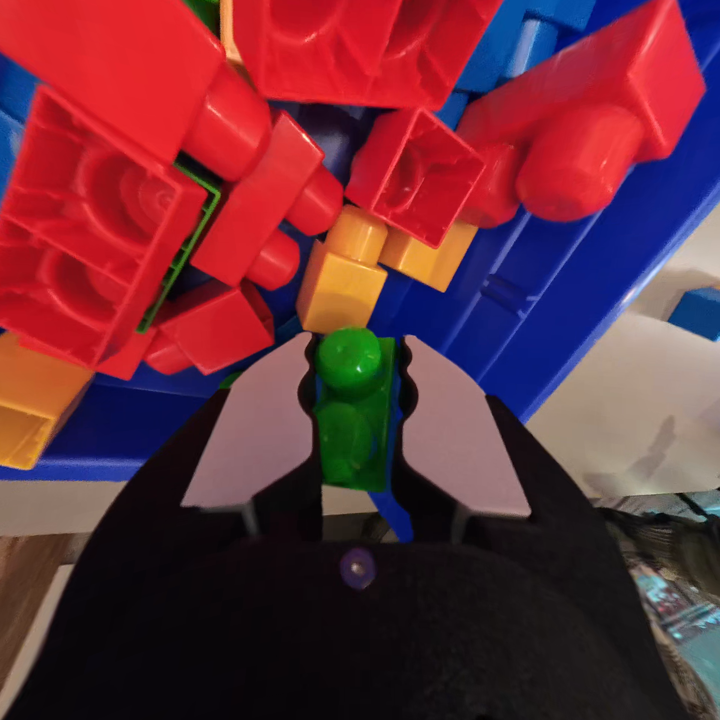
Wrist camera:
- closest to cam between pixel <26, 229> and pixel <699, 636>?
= pixel <26, 229>
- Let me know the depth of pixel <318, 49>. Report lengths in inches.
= 3.3
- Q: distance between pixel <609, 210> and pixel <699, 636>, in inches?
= 200.0
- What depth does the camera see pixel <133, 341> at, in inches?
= 5.0
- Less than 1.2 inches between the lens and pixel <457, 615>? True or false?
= False.
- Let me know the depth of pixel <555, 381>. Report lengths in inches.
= 4.4
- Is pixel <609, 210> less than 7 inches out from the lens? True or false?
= True.
